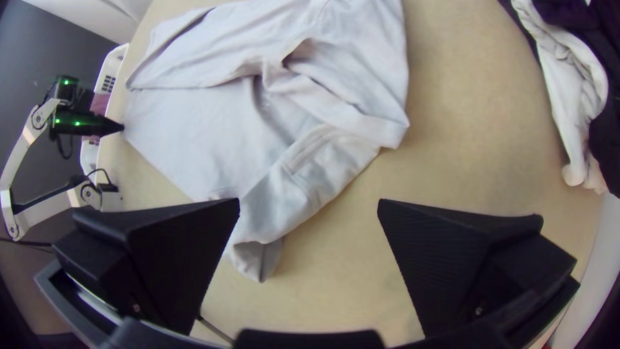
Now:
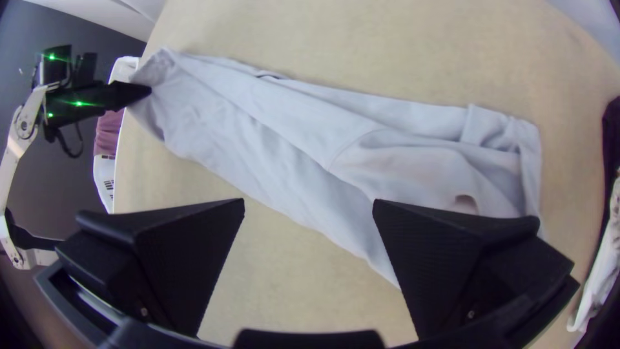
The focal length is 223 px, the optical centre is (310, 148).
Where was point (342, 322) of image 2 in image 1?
[262, 168]
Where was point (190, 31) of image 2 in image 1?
[171, 9]
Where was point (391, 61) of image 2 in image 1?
out of view
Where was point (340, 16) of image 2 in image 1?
out of view
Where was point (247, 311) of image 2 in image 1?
[187, 195]
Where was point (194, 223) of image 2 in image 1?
on the gripper
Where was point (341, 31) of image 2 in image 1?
out of view
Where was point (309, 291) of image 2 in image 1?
[234, 140]
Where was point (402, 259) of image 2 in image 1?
on the gripper
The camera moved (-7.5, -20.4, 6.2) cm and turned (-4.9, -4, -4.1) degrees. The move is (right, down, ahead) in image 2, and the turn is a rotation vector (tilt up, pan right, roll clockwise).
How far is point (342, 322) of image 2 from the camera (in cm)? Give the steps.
In image 1: (262, 168)
Lens distortion: too large to triangulate
Depth by eye ≈ 19.6 cm
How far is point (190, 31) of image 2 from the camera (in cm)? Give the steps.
In image 1: (171, 9)
Lens distortion: too large to triangulate
Depth by eye ≈ 35.0 cm
